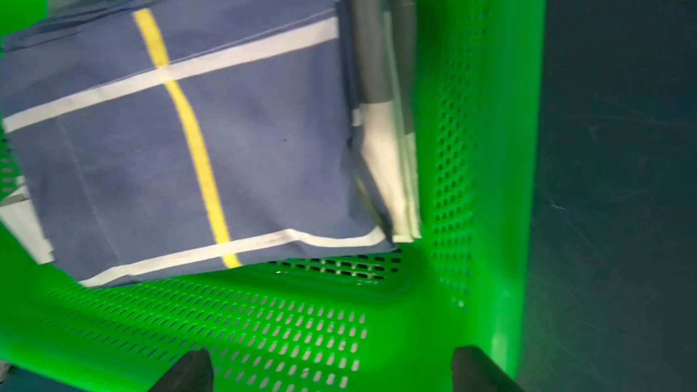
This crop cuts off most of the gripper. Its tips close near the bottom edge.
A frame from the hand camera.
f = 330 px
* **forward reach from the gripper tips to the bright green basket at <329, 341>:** 3.2 in
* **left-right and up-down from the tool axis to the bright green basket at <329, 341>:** right 0.1 in, down 3.1 in
